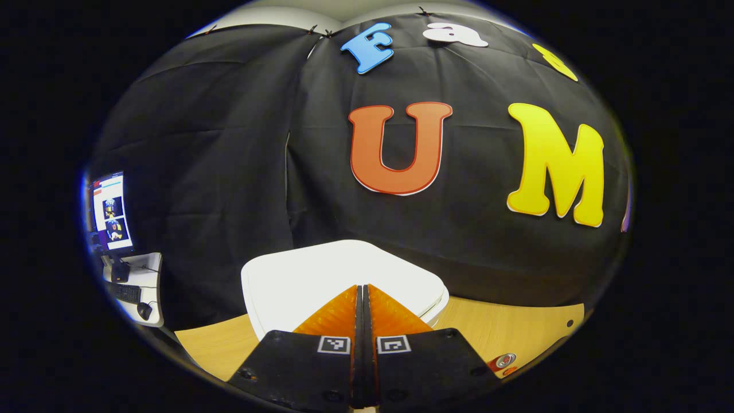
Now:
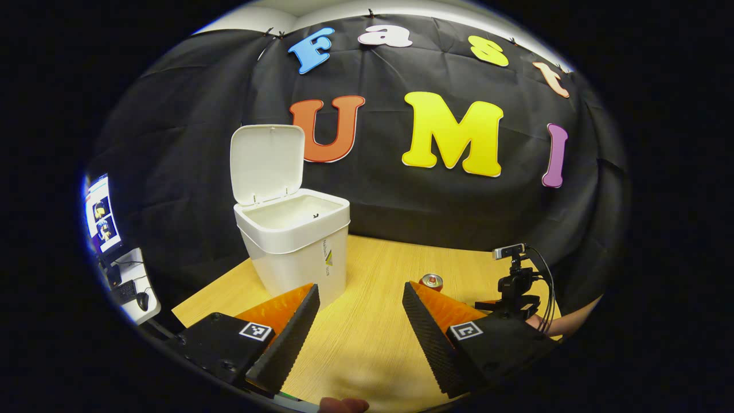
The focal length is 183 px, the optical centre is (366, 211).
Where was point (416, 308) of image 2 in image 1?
on the gripper
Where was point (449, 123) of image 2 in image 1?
[563, 152]
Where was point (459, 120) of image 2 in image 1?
[572, 149]
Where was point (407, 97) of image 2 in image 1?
[511, 110]
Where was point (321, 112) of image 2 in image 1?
[391, 123]
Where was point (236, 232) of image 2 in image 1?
hidden
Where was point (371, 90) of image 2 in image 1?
[459, 97]
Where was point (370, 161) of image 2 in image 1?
[461, 199]
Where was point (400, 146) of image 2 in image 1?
[504, 180]
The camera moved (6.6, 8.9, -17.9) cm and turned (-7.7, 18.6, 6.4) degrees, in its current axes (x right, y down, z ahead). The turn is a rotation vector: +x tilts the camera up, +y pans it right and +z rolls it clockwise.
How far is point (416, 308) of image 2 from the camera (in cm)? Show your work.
Match in image 1: it moves with the camera, so can't triangulate
Depth: about 10.5 cm
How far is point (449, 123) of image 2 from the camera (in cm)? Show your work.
Match in image 1: (563, 152)
Lens distortion: too large to triangulate
Depth: about 48.1 cm
